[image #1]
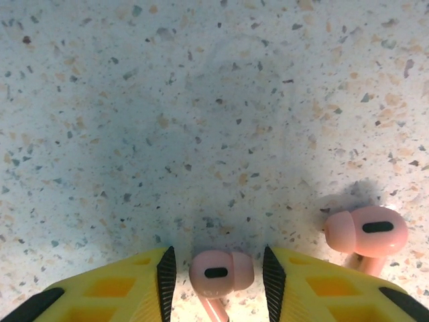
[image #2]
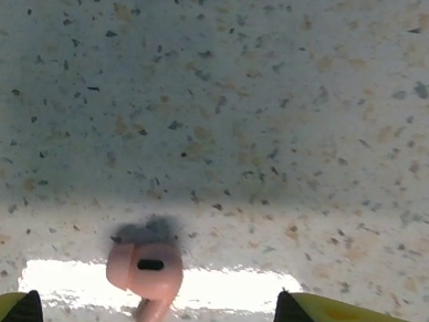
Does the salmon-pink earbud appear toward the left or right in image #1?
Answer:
right
